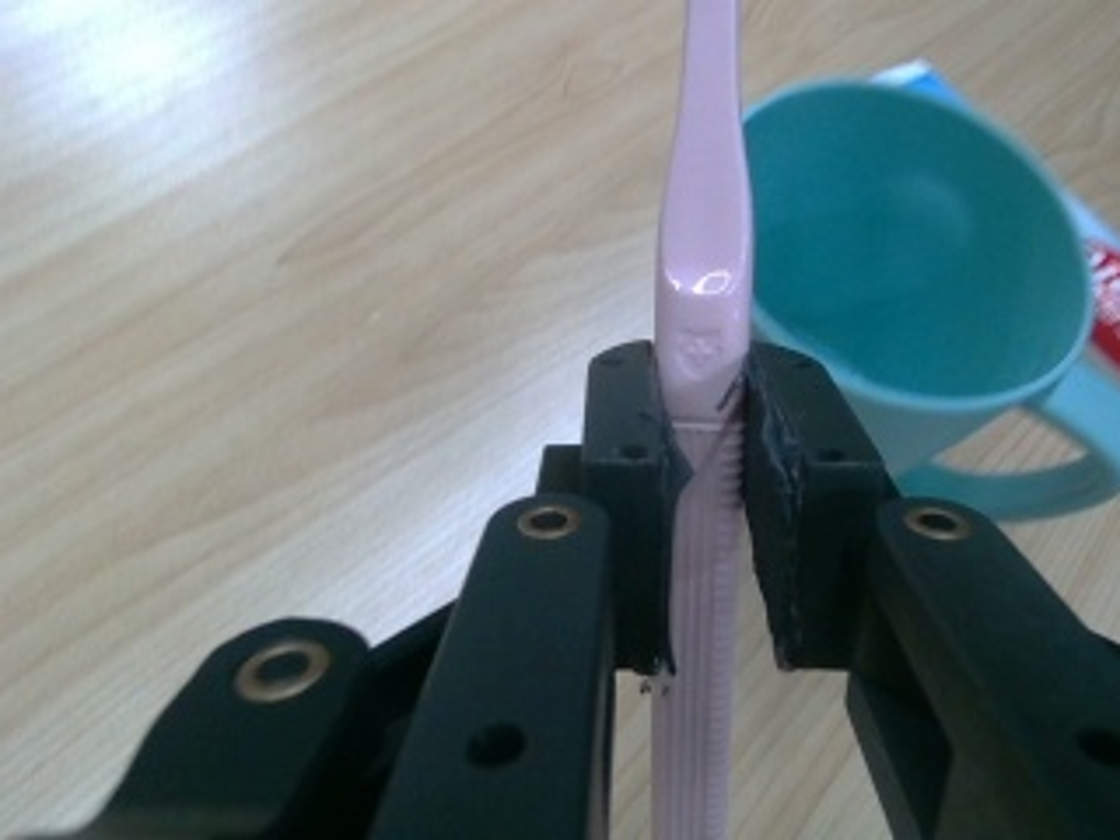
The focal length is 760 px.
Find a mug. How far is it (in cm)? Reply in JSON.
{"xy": [922, 271], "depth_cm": 21.3}
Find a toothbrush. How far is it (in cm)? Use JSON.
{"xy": [705, 253], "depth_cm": 9.1}
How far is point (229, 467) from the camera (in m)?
0.221
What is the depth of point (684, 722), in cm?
10.9
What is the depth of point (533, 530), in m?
0.074
